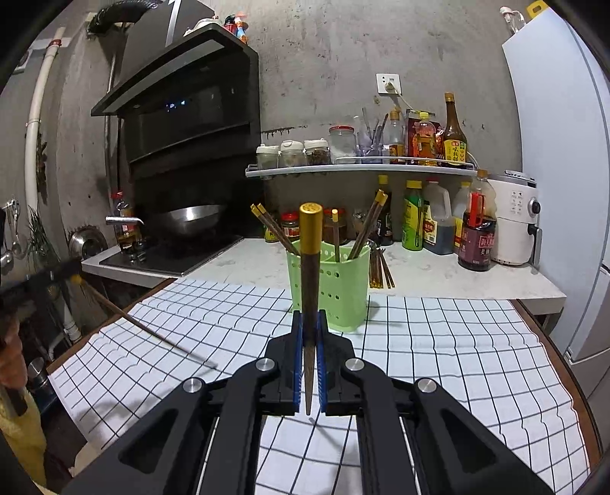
Compared with the surface at (364, 75), is the holder at (329, 284) farther from the camera?
No.
How far does the camera sit from the surface at (146, 247)? No need to be exact. Use a full sentence.
The scene depth at the surface at (146, 247) is 976 mm.
From where the camera stands, is the surface at (210, 168) or the surface at (395, 318) closer? Use a full sentence.
Of the surface at (210, 168) and the surface at (395, 318), the lower depth value goes to the surface at (395, 318).
